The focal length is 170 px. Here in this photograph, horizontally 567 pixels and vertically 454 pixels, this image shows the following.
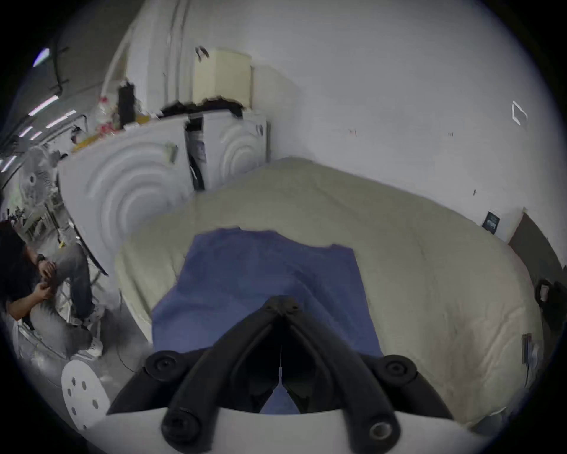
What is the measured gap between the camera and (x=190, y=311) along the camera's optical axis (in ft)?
0.829

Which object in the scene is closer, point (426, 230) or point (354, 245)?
point (354, 245)

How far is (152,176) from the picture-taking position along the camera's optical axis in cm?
50.4

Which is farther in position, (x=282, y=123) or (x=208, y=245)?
(x=282, y=123)

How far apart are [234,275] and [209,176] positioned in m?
0.634

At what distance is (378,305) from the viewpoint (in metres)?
0.283

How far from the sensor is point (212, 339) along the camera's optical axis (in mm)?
221

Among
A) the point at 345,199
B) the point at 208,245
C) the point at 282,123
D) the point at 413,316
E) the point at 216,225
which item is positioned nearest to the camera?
the point at 413,316

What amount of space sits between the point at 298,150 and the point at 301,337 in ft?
4.173

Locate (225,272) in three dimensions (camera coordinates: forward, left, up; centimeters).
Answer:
(32.8, 12.1, -9.4)

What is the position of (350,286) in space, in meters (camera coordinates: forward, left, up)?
(0.315, -0.139, -0.122)

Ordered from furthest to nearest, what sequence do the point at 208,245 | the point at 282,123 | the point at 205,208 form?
1. the point at 282,123
2. the point at 205,208
3. the point at 208,245

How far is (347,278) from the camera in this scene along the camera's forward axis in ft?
1.090

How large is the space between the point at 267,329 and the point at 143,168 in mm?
700

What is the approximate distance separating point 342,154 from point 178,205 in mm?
1016

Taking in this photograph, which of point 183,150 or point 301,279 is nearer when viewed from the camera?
point 301,279

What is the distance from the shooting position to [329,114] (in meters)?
0.922

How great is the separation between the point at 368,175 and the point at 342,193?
0.510 metres

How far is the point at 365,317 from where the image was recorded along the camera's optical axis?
26.2cm

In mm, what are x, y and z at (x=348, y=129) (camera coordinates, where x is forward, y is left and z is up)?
(921, -422, 637)

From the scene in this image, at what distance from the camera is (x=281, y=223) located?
48.3cm

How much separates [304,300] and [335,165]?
3.411 feet

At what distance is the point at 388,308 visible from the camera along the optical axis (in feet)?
0.902
